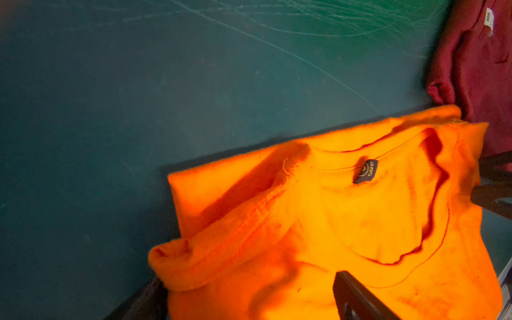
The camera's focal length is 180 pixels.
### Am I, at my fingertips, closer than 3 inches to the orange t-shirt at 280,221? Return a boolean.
True

